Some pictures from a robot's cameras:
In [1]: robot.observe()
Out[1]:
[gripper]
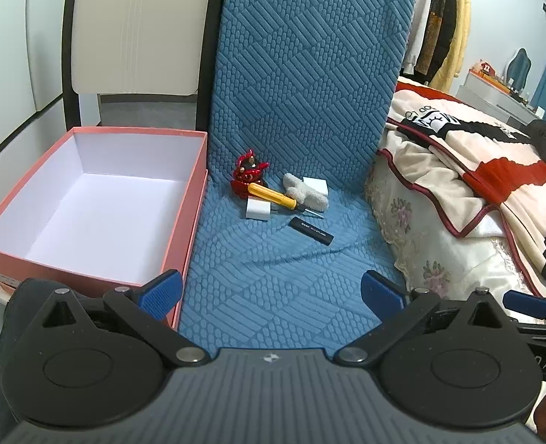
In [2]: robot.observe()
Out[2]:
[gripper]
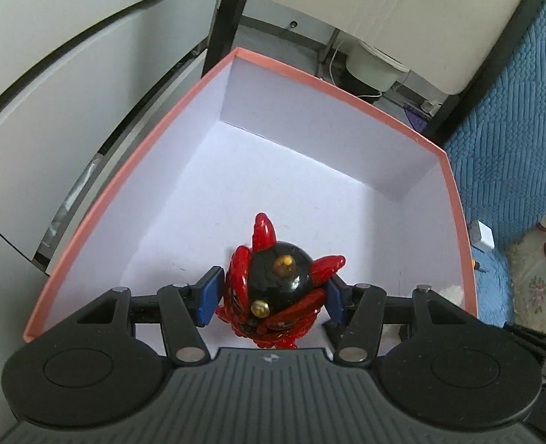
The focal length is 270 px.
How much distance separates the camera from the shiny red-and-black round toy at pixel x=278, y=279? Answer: Approximately 13.2 cm.
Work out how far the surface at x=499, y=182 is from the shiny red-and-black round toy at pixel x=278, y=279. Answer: About 46.1 cm apart.
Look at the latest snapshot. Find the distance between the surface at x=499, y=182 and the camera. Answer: The camera is 35.9 cm from the surface at x=499, y=182.
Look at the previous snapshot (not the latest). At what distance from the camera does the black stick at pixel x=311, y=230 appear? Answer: Looks like 50.9 cm.
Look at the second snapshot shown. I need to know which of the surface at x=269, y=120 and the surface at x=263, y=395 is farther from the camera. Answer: That's the surface at x=269, y=120.
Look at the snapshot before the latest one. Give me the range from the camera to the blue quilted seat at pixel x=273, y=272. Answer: I'd estimate 43.7 cm.
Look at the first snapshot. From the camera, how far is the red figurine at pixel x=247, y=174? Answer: Approximately 50.3 cm.
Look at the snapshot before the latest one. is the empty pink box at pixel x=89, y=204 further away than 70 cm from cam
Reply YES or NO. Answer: NO
